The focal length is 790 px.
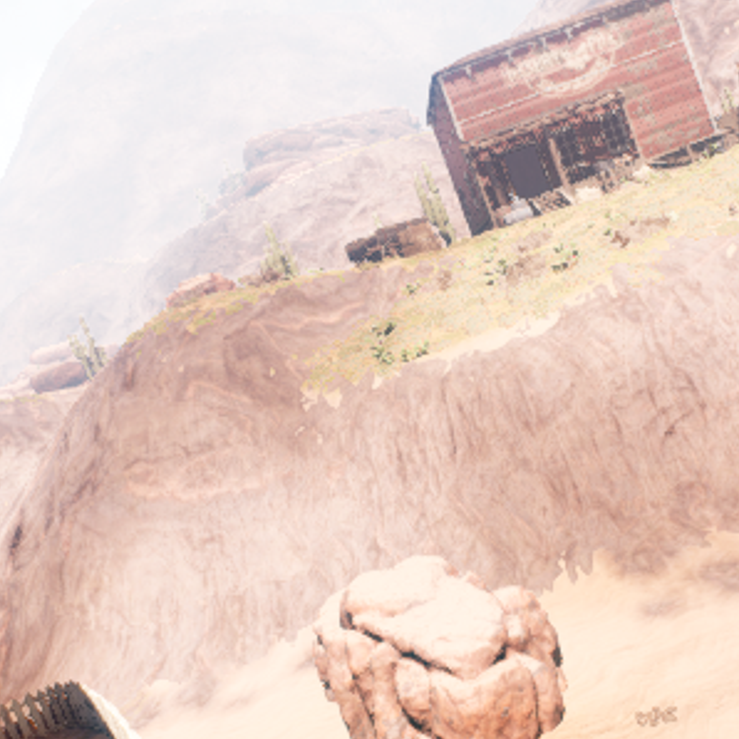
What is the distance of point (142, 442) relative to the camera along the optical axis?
70.5 ft

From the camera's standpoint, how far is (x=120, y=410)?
2280cm

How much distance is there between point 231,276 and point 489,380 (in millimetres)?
53077

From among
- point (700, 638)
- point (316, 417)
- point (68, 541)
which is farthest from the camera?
point (68, 541)

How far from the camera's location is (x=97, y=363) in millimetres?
60100

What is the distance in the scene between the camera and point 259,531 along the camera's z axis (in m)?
18.8

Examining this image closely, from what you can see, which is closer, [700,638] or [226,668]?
[700,638]

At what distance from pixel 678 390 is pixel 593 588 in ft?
14.1

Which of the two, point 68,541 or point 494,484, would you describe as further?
point 68,541

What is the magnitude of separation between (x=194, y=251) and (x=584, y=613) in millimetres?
64494

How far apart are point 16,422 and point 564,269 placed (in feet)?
129

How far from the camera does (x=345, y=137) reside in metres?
78.5

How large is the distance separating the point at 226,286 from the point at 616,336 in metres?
20.3

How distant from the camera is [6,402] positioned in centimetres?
5118

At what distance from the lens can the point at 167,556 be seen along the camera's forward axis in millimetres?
19693

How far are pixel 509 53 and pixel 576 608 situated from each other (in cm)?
2475

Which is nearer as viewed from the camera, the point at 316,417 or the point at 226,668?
the point at 226,668

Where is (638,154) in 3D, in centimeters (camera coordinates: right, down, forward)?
(1052, -835, 3009)

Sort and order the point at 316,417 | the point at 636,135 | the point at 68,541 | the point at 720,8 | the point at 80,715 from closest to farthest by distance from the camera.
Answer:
the point at 80,715, the point at 316,417, the point at 68,541, the point at 636,135, the point at 720,8

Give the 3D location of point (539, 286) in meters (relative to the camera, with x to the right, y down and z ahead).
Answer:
(4.21, -2.05, 19.24)

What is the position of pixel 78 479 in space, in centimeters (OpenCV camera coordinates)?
(-827, 314, 2337)

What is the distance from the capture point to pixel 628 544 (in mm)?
14508

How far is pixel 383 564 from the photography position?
1695cm
